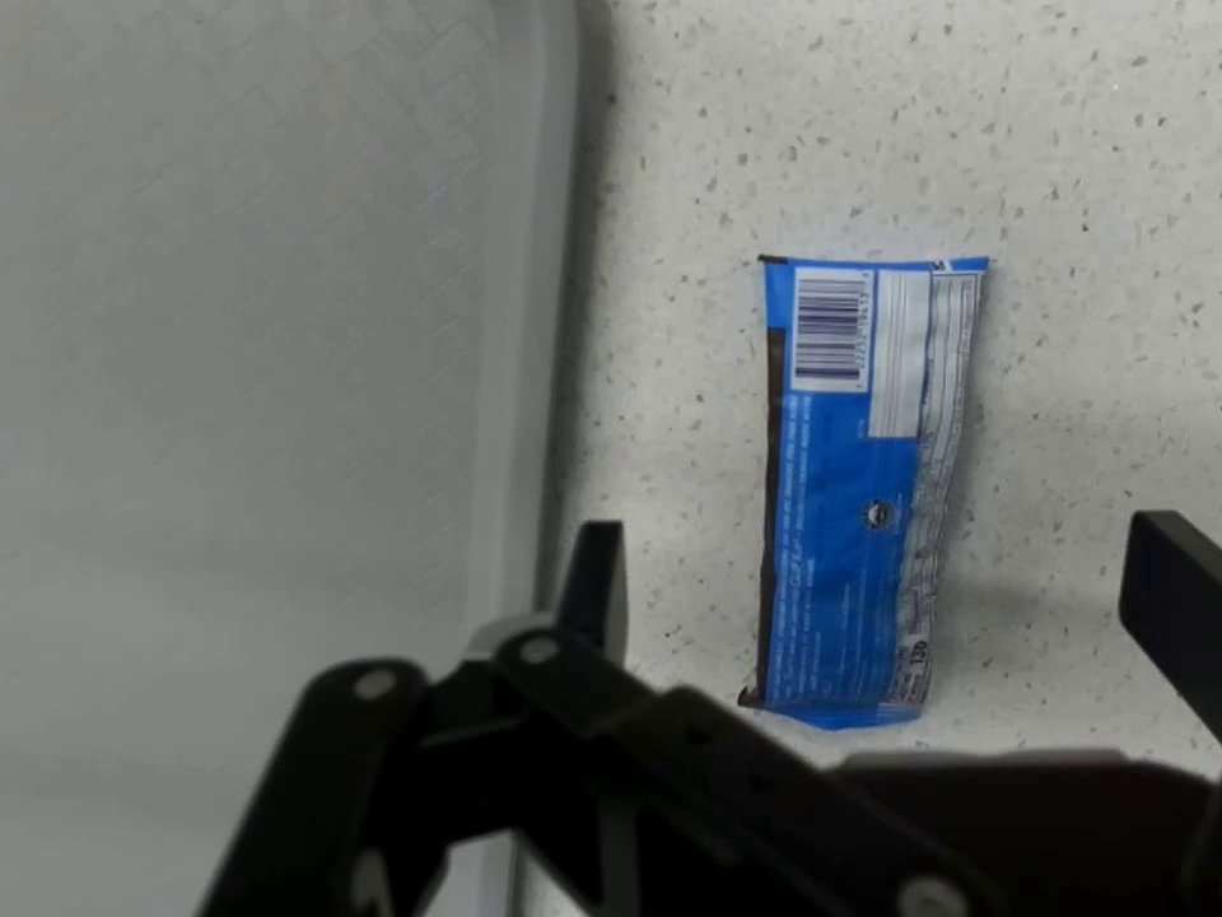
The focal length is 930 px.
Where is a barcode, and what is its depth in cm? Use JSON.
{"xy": [830, 288], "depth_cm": 22.3}
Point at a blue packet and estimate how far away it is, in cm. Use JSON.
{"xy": [871, 322], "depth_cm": 22.4}
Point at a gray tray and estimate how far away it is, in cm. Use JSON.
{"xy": [214, 352], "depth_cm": 23.6}
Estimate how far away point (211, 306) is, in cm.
23.2
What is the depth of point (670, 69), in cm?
22.0
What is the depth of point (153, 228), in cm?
22.6
